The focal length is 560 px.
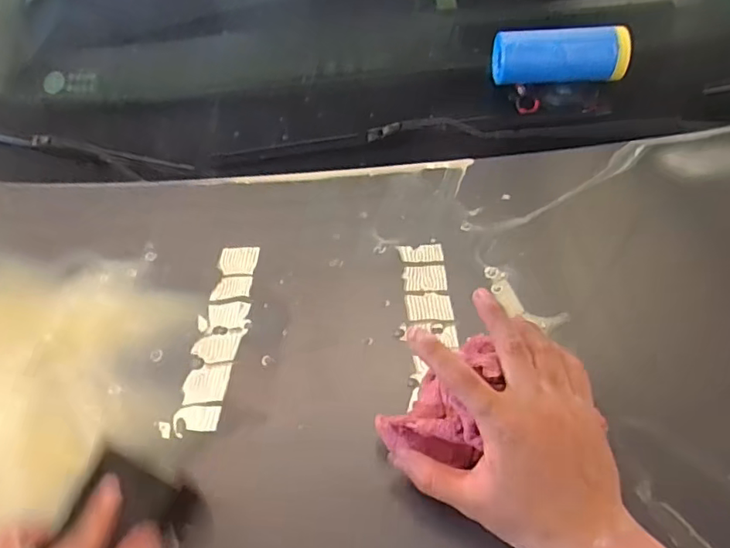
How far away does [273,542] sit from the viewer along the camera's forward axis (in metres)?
0.40

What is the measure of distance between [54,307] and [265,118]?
39.2cm

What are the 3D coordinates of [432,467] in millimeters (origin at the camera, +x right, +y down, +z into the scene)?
(47, 133, 390)

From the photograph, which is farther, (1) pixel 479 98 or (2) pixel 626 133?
(1) pixel 479 98

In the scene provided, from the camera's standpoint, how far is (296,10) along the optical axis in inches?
78.27

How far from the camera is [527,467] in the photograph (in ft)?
1.20

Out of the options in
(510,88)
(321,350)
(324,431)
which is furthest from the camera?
(510,88)

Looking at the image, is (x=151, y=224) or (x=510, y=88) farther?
(x=510, y=88)

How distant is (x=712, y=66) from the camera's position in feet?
2.69

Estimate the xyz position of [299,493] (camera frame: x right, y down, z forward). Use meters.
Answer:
(-0.049, 0.164, 0.422)

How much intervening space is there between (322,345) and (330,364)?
0.02 meters

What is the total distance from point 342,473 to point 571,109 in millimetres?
564

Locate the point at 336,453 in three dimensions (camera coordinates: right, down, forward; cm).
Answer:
(-2.2, 13.8, 43.6)

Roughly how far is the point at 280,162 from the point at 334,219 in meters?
0.21

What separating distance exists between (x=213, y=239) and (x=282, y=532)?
31.6 cm

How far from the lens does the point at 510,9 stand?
3.428ft

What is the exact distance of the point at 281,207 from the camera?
0.63 m

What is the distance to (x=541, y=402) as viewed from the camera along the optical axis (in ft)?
1.25

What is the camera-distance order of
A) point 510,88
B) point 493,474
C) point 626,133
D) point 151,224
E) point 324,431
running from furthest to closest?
point 510,88 > point 626,133 > point 151,224 > point 324,431 > point 493,474

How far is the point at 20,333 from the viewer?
0.54 meters

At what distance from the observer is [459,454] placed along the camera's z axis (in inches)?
16.16

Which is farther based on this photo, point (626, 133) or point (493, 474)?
point (626, 133)

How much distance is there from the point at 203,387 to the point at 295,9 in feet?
5.99
